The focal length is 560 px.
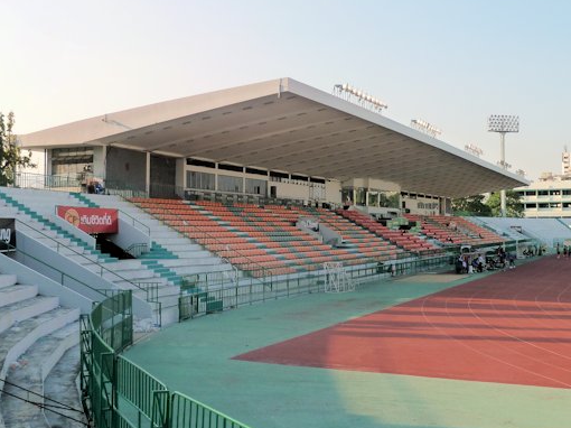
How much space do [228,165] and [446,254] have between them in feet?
60.4

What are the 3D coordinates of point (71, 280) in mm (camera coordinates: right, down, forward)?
(-6898, 2141, 17942)

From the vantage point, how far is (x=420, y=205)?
74802mm

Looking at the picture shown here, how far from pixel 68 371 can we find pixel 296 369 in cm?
464

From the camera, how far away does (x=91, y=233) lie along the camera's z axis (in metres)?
24.2

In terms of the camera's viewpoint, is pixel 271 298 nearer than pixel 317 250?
Yes

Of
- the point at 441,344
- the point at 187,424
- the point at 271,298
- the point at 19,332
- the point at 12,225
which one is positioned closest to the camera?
the point at 187,424

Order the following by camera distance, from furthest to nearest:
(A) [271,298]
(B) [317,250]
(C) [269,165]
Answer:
(C) [269,165] → (B) [317,250] → (A) [271,298]

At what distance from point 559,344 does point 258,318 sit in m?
9.32

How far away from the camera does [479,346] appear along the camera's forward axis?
14750 millimetres

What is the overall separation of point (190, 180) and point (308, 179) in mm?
16342

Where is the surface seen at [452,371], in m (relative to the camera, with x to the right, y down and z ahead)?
(3.60, 3.39, 12.13)

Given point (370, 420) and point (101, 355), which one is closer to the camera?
point (101, 355)

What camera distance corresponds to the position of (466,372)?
12.0 metres

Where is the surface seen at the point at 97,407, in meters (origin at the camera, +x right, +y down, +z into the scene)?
(-2.55, 2.62, 7.61)

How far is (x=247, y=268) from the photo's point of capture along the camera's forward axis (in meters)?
27.7

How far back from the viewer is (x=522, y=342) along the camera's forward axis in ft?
50.4

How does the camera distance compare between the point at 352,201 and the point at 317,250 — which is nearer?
the point at 317,250

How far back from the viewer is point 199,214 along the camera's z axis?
3302 cm

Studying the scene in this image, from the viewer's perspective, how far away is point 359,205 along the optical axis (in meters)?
57.3

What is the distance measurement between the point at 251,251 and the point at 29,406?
22.3m

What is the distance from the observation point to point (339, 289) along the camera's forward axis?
93.2 ft

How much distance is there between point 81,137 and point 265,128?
9.68 m
